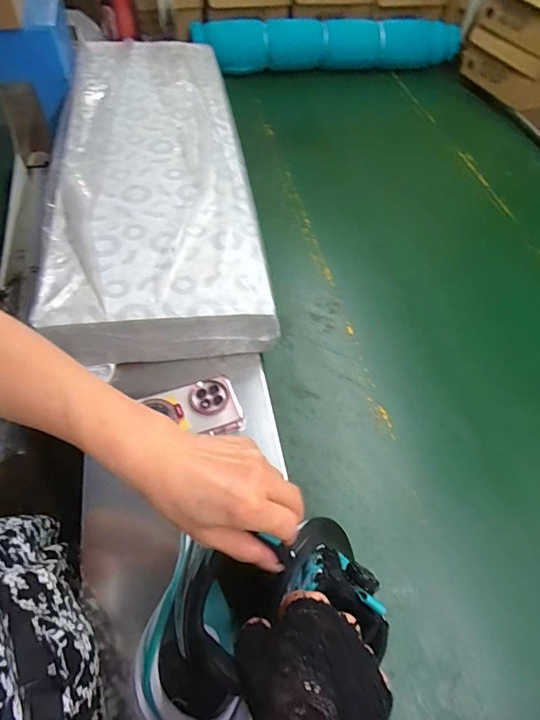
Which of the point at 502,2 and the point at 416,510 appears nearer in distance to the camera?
the point at 416,510

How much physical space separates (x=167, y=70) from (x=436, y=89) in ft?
2.510

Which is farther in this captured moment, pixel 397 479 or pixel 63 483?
pixel 63 483

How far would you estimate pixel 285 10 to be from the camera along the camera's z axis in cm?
126.4

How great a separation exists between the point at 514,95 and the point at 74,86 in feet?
3.611

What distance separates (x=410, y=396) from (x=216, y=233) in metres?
0.381

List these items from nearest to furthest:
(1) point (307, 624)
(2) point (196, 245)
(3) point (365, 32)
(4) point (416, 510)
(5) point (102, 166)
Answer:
(1) point (307, 624) < (4) point (416, 510) < (2) point (196, 245) < (5) point (102, 166) < (3) point (365, 32)

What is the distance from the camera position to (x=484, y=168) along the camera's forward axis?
102.0 centimetres

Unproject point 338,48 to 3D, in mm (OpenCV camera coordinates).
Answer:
(192, -877, 1225)

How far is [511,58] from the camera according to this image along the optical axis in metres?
1.115

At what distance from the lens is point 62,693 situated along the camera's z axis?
290 mm

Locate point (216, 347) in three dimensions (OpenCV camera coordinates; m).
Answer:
(-0.075, -0.018, 0.605)

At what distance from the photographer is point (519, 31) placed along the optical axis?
105.7 centimetres

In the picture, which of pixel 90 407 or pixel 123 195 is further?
pixel 123 195

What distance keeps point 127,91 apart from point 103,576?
927mm

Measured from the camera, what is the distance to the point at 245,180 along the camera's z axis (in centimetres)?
74.6

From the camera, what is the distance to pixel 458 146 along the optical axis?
1.069m

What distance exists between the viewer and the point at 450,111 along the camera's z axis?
1.174m

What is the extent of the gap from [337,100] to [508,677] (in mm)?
1270

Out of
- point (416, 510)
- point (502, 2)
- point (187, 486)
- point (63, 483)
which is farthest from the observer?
point (502, 2)

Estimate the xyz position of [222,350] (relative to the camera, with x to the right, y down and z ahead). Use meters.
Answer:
(-0.066, -0.013, 0.614)

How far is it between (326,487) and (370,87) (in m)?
1.170

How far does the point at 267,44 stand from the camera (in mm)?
1154
